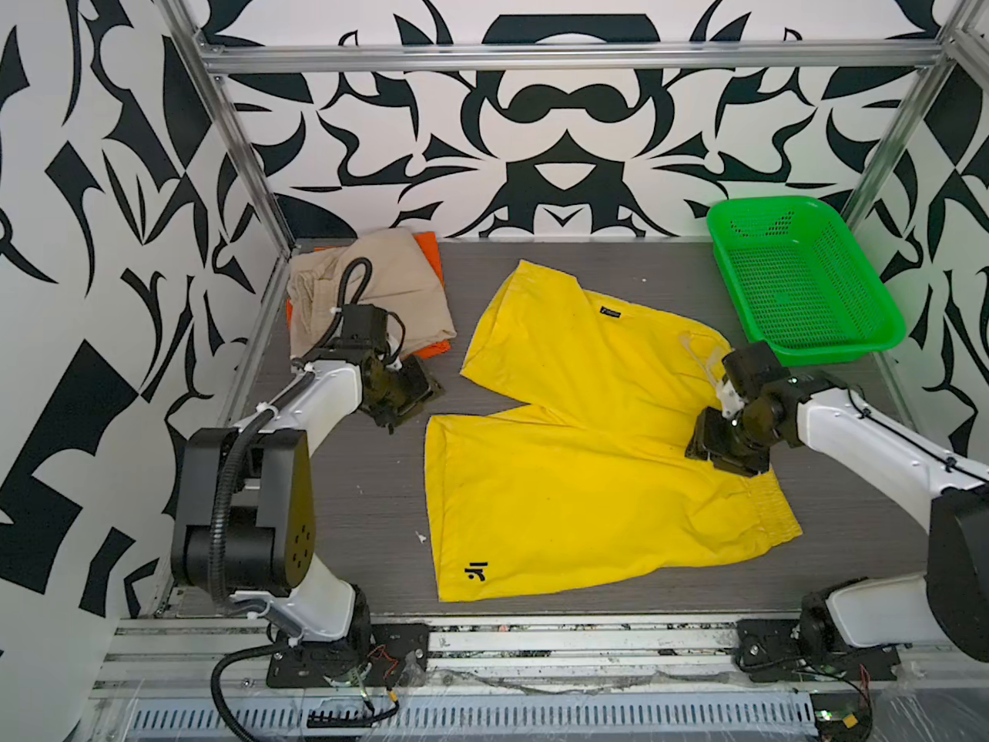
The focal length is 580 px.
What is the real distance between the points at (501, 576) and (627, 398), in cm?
34.5
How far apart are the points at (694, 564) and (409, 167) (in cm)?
85.3
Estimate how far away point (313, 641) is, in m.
0.637
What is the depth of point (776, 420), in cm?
65.0
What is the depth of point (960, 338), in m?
0.934
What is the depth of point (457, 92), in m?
1.026
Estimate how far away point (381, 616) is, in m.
0.789
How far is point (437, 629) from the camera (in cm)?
78.6
